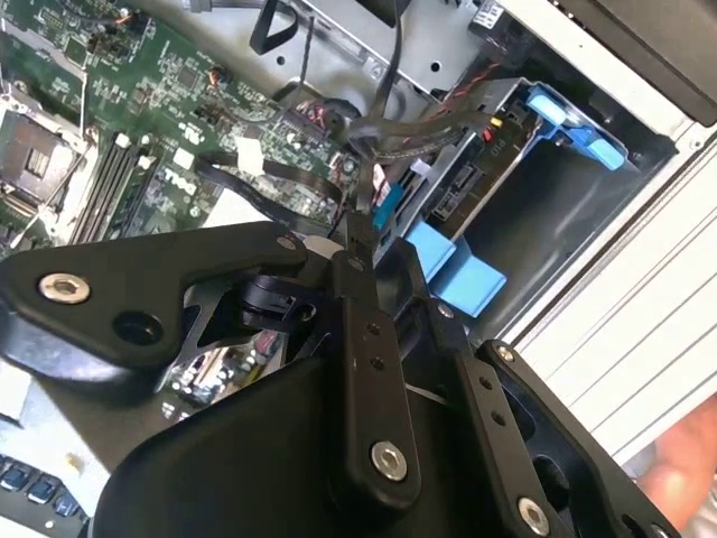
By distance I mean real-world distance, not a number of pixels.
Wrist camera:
spatial distance the point at (155,400) to the point at (549,319) ... 38.3 cm
farther from lens, the point at (155,400) or the point at (235,244) ... the point at (235,244)
the point at (326,240) camera range ... 13.2 cm
